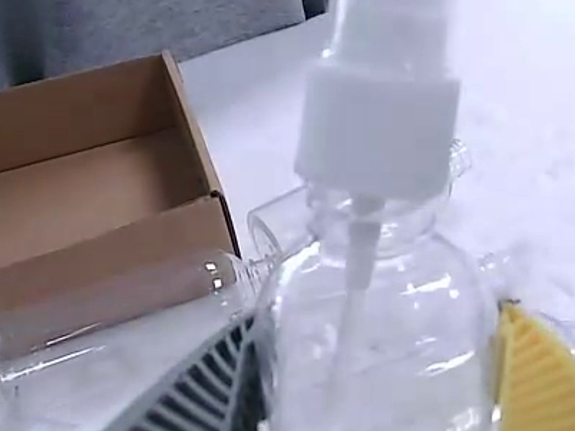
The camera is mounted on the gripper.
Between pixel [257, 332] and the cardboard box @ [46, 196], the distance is 13.4 in.
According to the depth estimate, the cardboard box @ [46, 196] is 16.6 in from the camera.
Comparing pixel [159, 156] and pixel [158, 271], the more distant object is pixel [159, 156].
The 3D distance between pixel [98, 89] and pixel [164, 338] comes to 7.7 in.
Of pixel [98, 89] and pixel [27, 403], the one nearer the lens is pixel [27, 403].
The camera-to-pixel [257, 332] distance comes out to 4.5 in.
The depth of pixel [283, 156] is 15.9 in.
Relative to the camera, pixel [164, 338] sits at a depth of 11.9 in.
